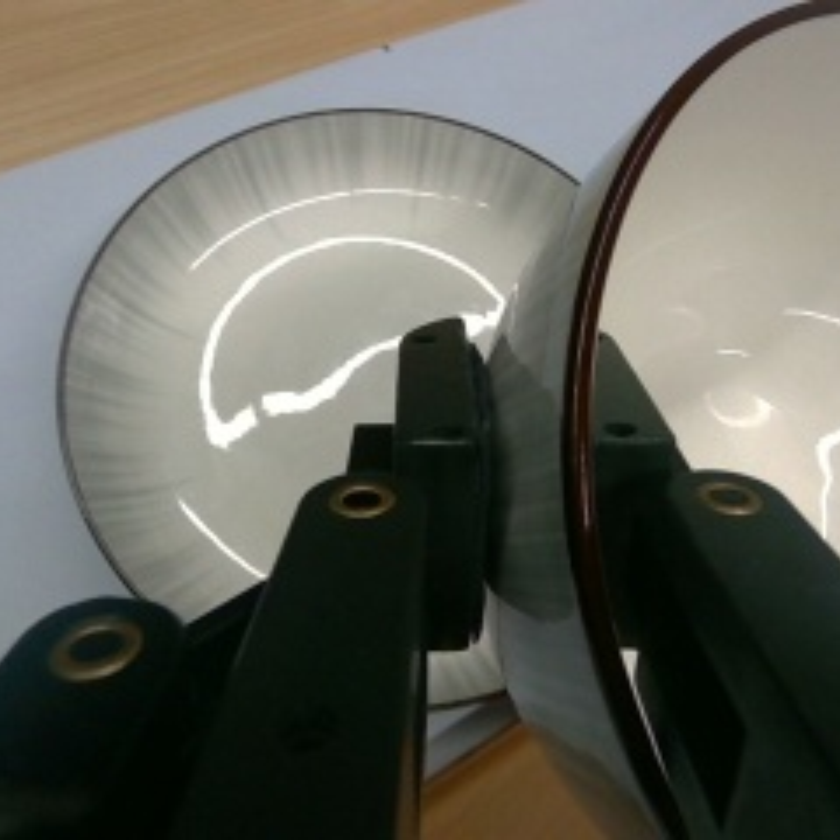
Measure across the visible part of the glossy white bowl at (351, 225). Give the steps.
True size ~ 16.0 cm
Edges: (85, 509), (453, 124)
Apparent size = sqrt((453 - 85)**2 + (509 - 124)**2) = 533 px
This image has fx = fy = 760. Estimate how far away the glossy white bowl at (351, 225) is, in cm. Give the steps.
Depth = focal length * true size / apparent size = 760 * 16.0 / 533 = 22.8 cm
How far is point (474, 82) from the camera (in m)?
0.296
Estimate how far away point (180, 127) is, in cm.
26.6
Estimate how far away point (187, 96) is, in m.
0.293
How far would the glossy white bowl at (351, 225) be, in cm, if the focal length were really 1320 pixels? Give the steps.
Depth = focal length * true size / apparent size = 1320 * 16.0 / 533 = 39.6 cm
